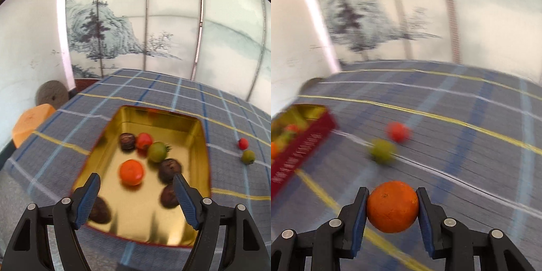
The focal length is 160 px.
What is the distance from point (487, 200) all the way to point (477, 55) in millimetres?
795

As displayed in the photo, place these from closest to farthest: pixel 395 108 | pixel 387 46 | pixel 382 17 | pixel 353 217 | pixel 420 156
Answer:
pixel 353 217 < pixel 420 156 < pixel 395 108 < pixel 382 17 < pixel 387 46

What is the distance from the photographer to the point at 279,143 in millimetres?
318

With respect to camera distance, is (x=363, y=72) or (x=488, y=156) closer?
(x=488, y=156)

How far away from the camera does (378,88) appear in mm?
434

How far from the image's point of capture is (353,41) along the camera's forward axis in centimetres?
134.1

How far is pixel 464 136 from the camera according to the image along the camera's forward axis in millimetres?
244

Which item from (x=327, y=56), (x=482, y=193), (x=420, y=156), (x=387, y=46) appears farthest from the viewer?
(x=327, y=56)

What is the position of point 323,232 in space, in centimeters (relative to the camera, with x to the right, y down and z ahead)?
(-4.0, 4.7, 6.1)

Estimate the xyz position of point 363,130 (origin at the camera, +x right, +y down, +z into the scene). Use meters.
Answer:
(-0.080, -0.009, 0.293)

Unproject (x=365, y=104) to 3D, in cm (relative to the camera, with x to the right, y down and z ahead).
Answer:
(-9.6, -7.3, 37.0)

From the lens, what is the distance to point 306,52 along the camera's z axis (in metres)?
1.386

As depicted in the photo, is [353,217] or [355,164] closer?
[353,217]

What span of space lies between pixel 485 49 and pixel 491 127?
64.8cm

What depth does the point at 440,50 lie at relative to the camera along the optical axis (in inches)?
34.43

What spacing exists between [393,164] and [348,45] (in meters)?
1.620

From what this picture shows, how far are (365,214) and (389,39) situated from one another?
1.351 metres

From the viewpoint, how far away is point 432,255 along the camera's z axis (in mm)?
59

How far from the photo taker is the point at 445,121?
28.1cm

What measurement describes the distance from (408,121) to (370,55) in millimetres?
1336

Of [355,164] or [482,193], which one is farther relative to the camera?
[355,164]

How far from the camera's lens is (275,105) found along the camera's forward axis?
50.12 inches

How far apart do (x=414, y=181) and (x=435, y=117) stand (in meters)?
0.136
